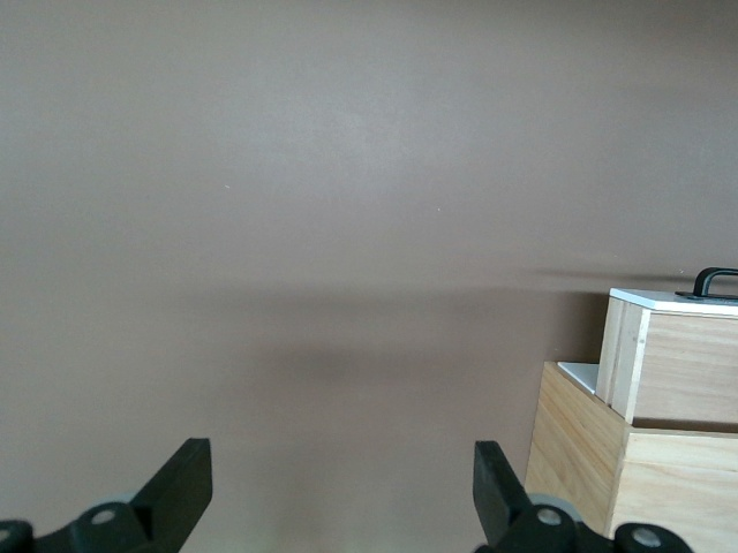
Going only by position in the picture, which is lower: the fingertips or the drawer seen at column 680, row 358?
the fingertips

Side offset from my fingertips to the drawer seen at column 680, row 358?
right by 33.0 cm

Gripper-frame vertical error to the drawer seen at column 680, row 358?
down by 4.4 cm

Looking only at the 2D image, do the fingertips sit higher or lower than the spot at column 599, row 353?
lower

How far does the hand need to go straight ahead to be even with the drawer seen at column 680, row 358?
roughly 29.4 cm

